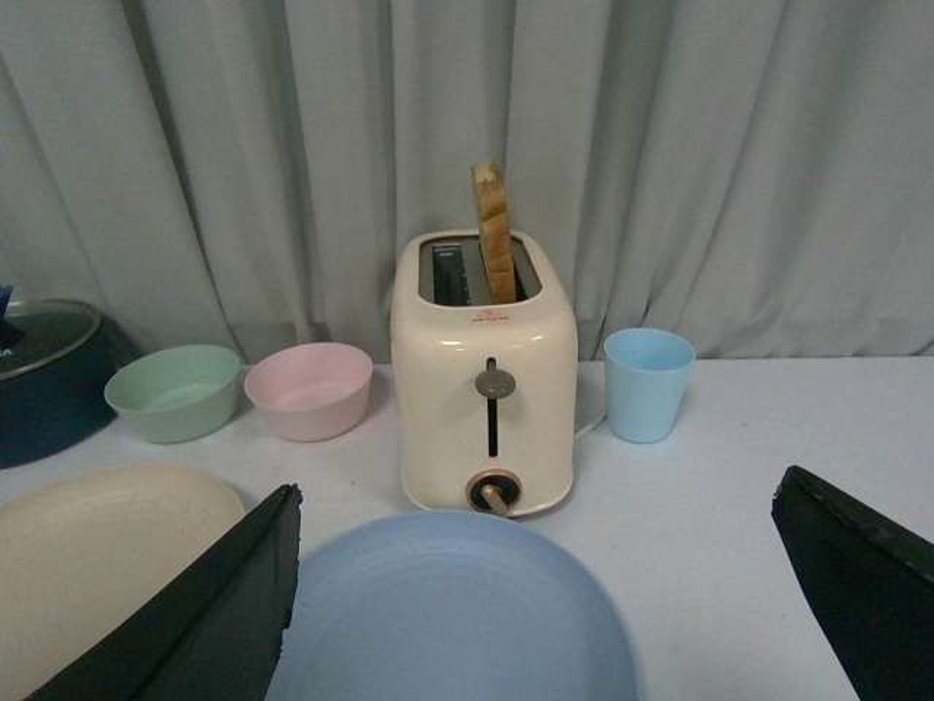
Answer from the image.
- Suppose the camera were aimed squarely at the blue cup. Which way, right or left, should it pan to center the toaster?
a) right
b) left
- b) left
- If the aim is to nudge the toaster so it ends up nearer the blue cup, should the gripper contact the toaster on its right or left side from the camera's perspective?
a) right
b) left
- b) left
